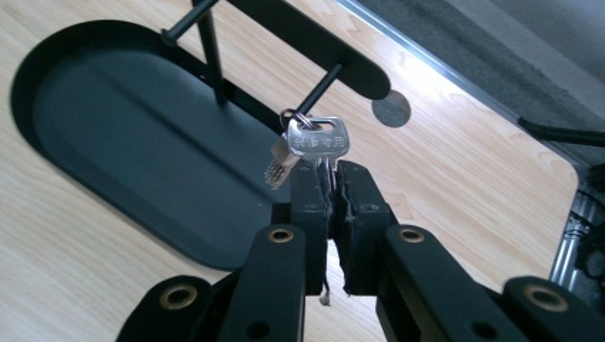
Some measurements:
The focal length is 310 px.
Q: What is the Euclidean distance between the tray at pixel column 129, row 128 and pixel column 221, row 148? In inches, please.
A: About 3.6 in
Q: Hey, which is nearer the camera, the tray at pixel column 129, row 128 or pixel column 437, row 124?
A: The tray at pixel column 129, row 128
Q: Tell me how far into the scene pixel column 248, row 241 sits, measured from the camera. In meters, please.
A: About 0.294 m
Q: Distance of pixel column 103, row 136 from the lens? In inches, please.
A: About 11.7 in
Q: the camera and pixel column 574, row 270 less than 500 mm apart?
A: No
